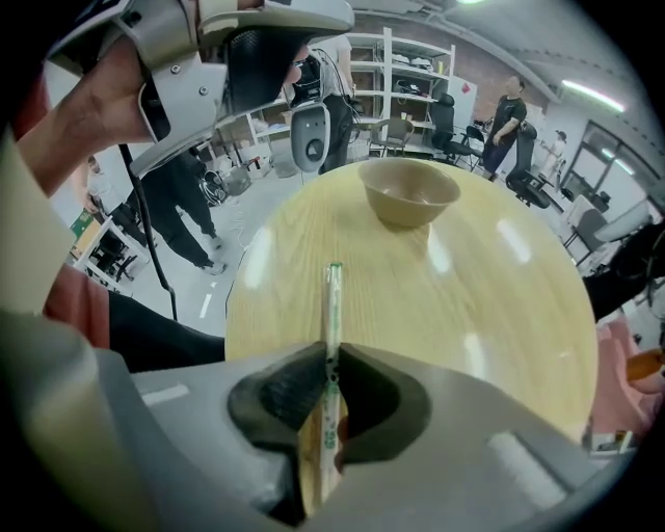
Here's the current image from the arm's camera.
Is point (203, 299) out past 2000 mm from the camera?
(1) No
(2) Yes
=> (1) No
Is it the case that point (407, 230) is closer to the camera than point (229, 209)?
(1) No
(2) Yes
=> (2) Yes
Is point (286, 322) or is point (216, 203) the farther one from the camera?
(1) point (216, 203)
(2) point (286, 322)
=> (1) point (216, 203)
